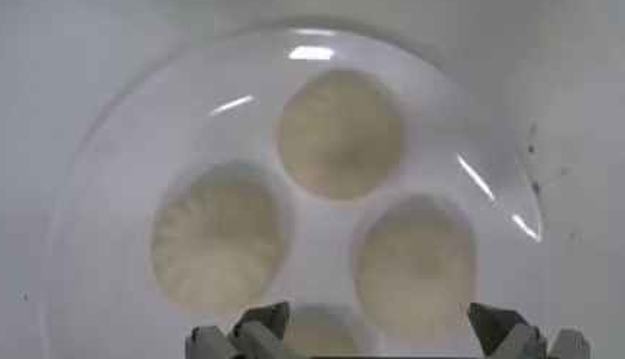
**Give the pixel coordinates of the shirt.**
The camera can't see the shirt from here.

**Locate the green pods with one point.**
No green pods in view, so I can't say.

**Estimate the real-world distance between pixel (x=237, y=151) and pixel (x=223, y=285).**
About 83mm.

